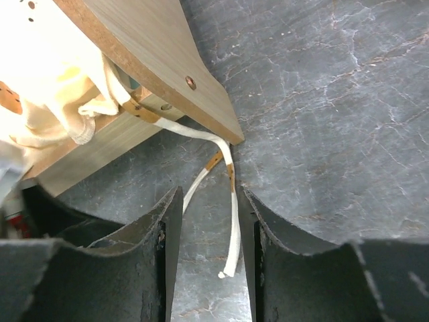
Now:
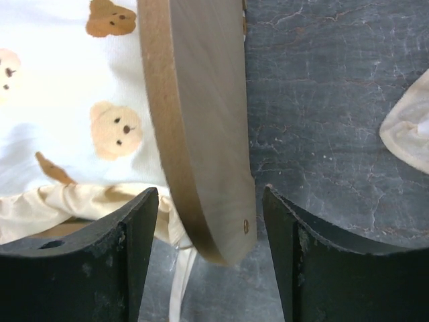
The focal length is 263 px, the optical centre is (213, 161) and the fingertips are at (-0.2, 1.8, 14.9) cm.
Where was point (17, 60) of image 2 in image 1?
out of view
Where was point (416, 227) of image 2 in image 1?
[406, 40]
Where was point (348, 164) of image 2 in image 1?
[307, 26]
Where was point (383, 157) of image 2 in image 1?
[340, 1]
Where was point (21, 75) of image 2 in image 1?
out of view
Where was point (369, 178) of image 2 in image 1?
[334, 26]
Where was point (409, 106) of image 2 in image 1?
out of view
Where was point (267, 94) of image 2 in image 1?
[214, 17]
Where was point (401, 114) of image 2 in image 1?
out of view
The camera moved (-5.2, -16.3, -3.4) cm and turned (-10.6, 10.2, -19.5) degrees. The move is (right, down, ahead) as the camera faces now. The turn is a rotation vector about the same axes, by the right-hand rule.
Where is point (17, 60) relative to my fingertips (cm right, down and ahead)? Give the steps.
Same point in image 1: out of view, so can't triangulate
Depth by eye ≈ 16.0 cm
Right of the camera ≈ -12.1 cm
Down from the camera ≈ -6.3 cm
Offset = (right, down, depth) − fingertips = (-12.1, -6.3, 16.0) − (-0.2, 1.8, 14.9) = (-11.9, -8.1, 1.1) cm
Would closing now pinch that exact spot? no
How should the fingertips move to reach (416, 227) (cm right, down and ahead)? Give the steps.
Same point in image 1: (406, 40)
Lens distortion: small
Corrected for the turn = (406, 40) rotated by (10.6, -10.2, 19.5) degrees = (388, 59)
Shift in y = 59 − 227 = -168 px
Pixels from centre = 59 − 161 = -102 px
Depth = (focal length × move down − pixels from centre × move ahead) ÷ shift = (263 × (-16.3) − (-102) × (-3.4)) ÷ (-168) = (-4286.9 − 346.8) ÷ (-168) = -4633.7 ÷ (-168) = 27.6 cm
Right of the camera ≈ 21.7 cm
Down from the camera ≈ 7.1 cm
Offset = (right, down, depth) − fingertips = (21.7, 7.1, 27.6) − (-0.2, 1.8, 14.9) = (21.9, 5.3, 12.7) cm
Would closing now pinch that exact spot? no
